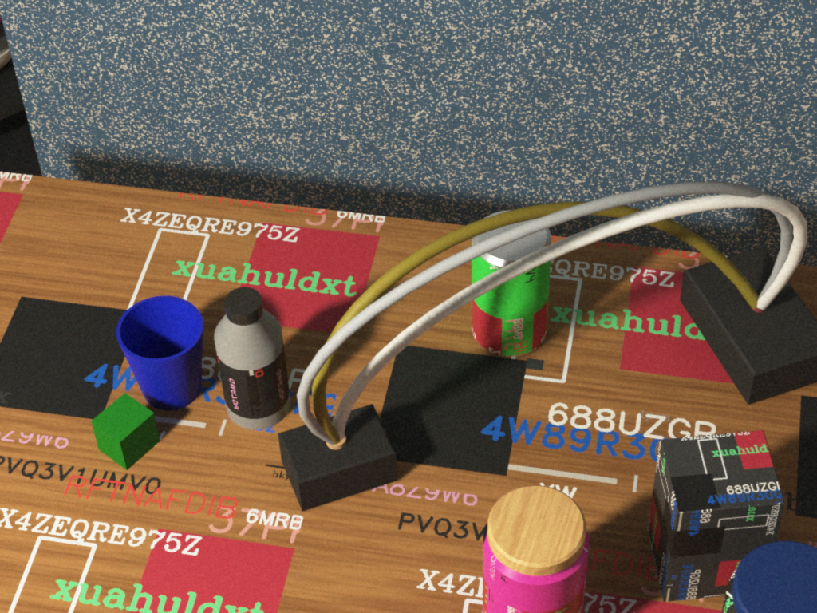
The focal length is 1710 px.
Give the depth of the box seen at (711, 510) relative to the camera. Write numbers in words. one hundred twenty-four centimetres
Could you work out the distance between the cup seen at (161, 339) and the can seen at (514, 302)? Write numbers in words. thirty-one centimetres
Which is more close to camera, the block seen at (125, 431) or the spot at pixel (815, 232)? the block seen at (125, 431)
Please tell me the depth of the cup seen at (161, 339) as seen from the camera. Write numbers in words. one hundred forty-eight centimetres
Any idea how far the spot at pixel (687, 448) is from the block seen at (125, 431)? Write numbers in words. forty-six centimetres
